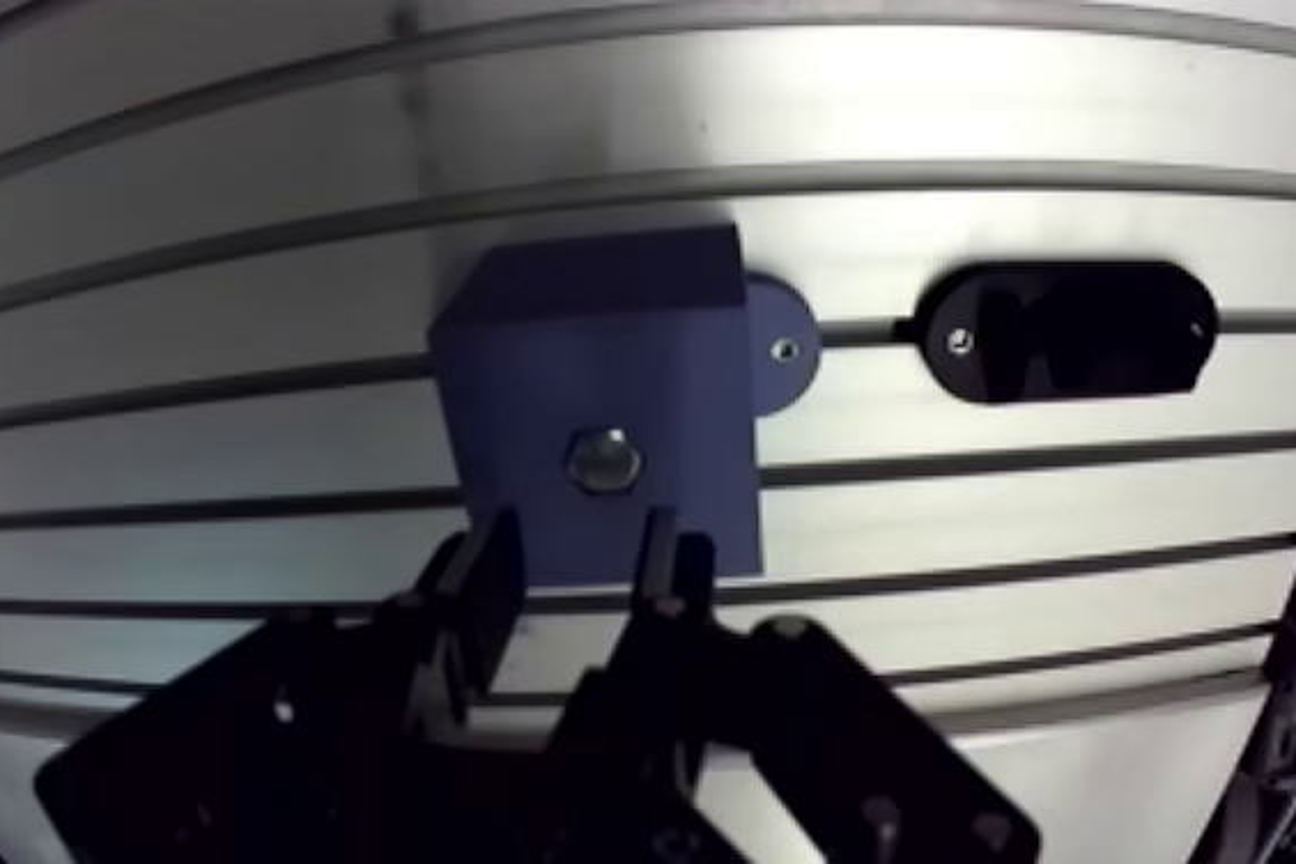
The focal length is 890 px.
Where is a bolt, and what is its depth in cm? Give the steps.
Location: (600, 453)
Edges: (568, 460), (642, 460)
Apparent size = 642 - 568 = 74 px
Real size ≈ 1.8 cm
Depth = focal length · real size / apparent size = 890 · 1.8 / 74 = 21.6 cm
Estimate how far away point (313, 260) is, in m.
0.251
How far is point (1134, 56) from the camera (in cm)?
22.7
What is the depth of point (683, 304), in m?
0.194
